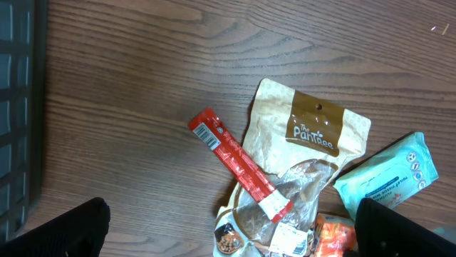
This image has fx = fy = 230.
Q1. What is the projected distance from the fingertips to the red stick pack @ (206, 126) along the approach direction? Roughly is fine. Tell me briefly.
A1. To be level with the red stick pack @ (206, 126), the gripper must still advance 17 centimetres.

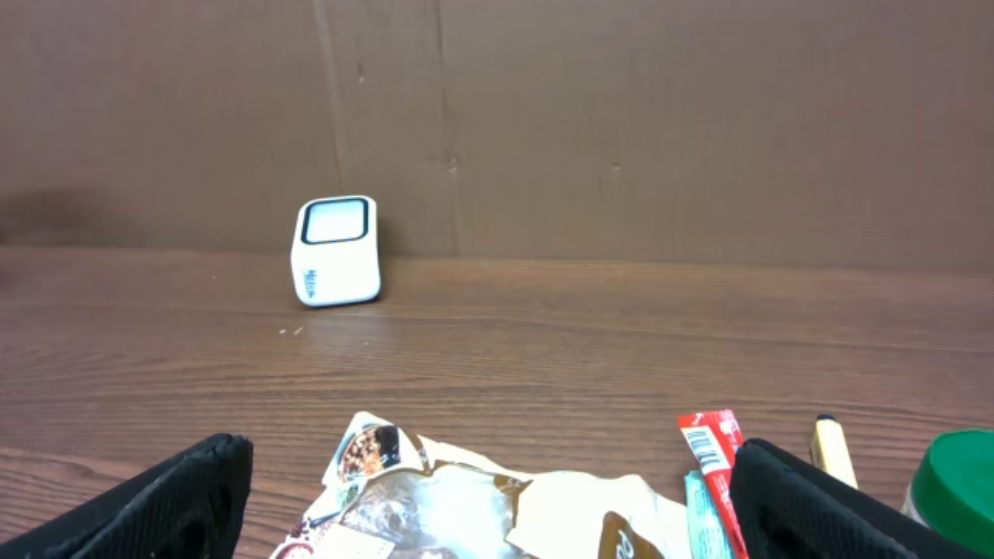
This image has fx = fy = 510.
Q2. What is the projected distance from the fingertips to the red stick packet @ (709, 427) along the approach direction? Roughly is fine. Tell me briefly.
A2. To be level with the red stick packet @ (709, 427), the gripper must still advance 16 centimetres.

